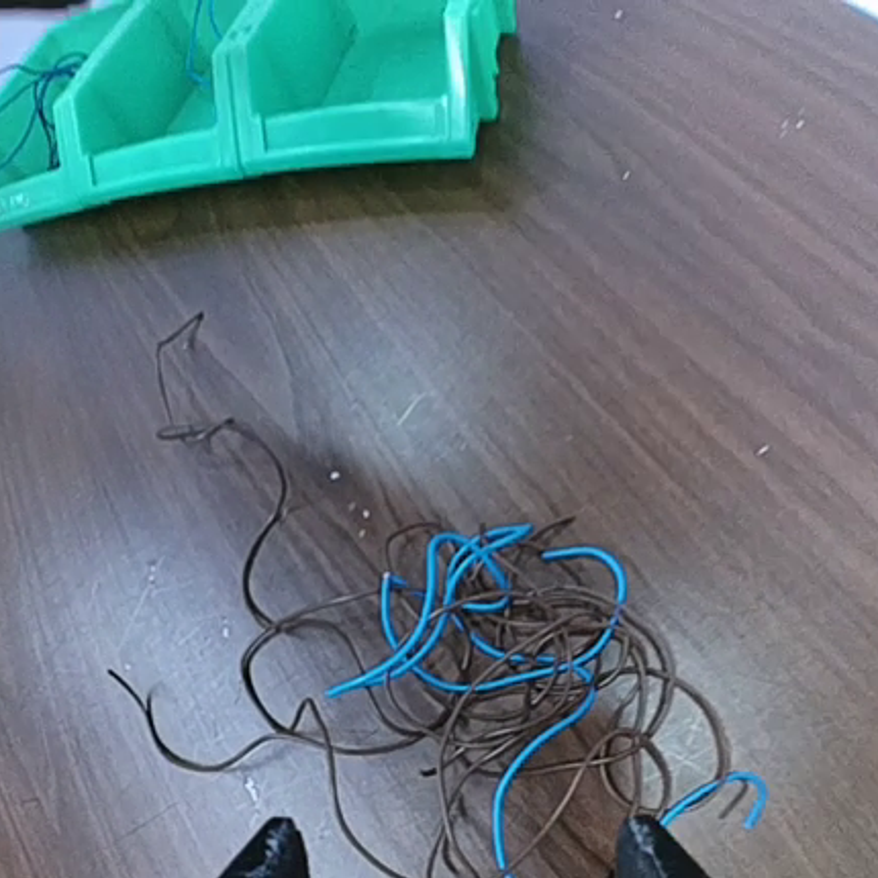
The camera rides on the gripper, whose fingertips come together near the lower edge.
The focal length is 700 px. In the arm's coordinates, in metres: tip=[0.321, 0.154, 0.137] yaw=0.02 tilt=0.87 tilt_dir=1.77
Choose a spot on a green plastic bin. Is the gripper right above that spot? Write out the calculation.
Green plastic bin: pixel (223, 90)
Spot straight below the gripper: (544, 816)
Offset right in the picture ≈ -0.126 m
Offset up in the picture ≈ 0.316 m
Picture right, in the arm's axes = (cos(yaw), sin(yaw)) = (cos(0.02), sin(0.02)) = (1.000, 0.020)
Picture up, in the arm's axes = (-sin(yaw), cos(yaw)) = (-0.020, 1.000)
Move = offset right × picture right + offset up × picture up = -0.126 × (1.000, 0.020) + 0.316 × (-0.020, 1.000) = (-0.132, 0.313) m
Target = tip + move = (0.321, 0.154) + (-0.132, 0.313) = (0.189, 0.467) m
Distance to move = √((-0.132)² + 0.313²) = 0.340 m
Lined up (within 0.02 m)? 0.340 ≥ 0.02, so no
